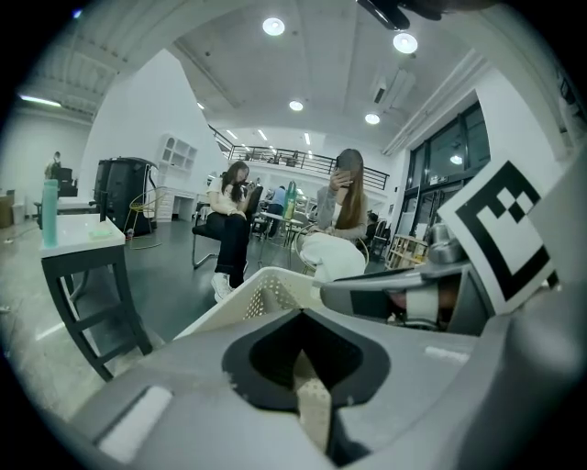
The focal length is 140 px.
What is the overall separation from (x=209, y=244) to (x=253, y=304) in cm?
211.2

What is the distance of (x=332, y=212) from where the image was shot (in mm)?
846

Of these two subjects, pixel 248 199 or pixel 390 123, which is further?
pixel 390 123

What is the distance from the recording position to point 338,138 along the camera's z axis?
15.884 feet

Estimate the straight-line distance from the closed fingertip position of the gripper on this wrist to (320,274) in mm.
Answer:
521

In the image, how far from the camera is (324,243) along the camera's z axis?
69.4 cm

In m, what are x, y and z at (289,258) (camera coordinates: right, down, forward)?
(-0.151, 0.322, 2.317)

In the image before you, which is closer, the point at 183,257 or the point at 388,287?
the point at 388,287

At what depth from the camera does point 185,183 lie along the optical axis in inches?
108.98

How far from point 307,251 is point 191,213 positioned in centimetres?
358.4

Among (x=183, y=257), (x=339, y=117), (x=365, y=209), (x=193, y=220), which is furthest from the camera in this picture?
(x=339, y=117)

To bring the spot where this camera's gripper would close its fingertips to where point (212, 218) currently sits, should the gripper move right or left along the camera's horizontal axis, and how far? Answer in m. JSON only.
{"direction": "left", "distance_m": 0.744}

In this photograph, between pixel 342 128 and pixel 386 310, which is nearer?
pixel 386 310

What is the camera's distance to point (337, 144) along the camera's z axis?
16.180 feet

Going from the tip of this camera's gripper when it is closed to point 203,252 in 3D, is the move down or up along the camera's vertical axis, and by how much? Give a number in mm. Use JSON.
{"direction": "down", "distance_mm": 118}

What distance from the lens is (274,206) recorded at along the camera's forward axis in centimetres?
278.3

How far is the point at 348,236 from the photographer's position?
0.900 metres

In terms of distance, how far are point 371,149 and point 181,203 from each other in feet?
22.370

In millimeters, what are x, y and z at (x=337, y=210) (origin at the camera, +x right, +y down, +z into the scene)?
(267, -198, 923)

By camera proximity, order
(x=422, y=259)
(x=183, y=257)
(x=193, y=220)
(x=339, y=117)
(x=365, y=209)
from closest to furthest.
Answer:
(x=365, y=209)
(x=183, y=257)
(x=422, y=259)
(x=193, y=220)
(x=339, y=117)

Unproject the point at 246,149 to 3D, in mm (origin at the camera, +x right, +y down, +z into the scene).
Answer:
(-2371, -4120, 5439)

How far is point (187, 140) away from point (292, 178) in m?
3.845

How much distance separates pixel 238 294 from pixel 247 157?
22.244 ft

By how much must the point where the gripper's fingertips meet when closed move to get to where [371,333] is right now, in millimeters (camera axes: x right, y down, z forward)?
(33, -1, -47)

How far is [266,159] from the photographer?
549.7cm

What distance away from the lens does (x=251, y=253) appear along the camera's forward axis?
2111 millimetres

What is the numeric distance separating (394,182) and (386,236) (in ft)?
6.990
